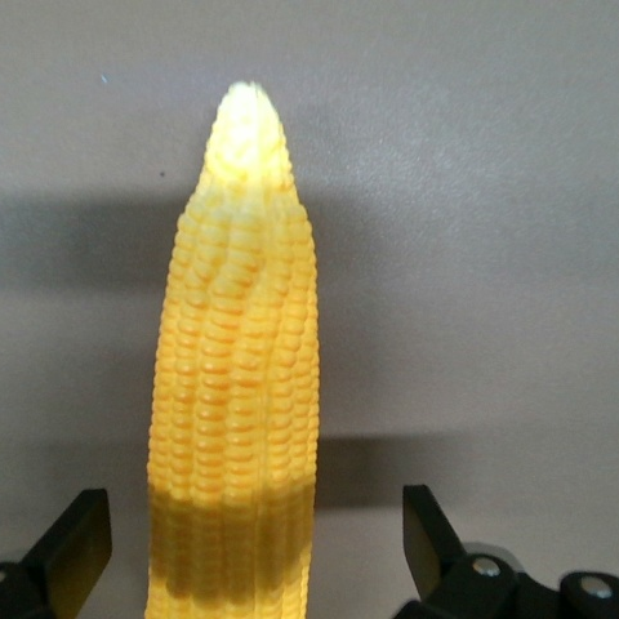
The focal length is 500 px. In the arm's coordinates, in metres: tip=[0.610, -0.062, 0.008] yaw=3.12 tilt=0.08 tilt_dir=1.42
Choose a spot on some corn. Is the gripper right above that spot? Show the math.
Corn: at (234, 428)
Spot straight below the gripper: (257, 493)
Offset right in the image ~ -0.004 m
Offset up in the image ~ 0.035 m
Image right, in the arm's axes = (cos(yaw), sin(yaw)) = (cos(3.12), sin(3.12)) = (-1.000, 0.022)
Image up, in the arm's axes = (-sin(yaw), cos(yaw)) = (-0.022, -1.000)
Move = offset right * image right + offset up * image up = -0.004 * (-1.000, 0.022) + 0.035 * (-0.022, -1.000) = (0.003, -0.035) m
New position = tip + move = (0.610, -0.062) + (0.003, -0.035) = (0.613, -0.097) m
Length of the move = sqrt(0.003**2 + (-0.035)**2) = 0.035 m
Lined up (within 0.02 m)? 0.035 >= 0.02, so no
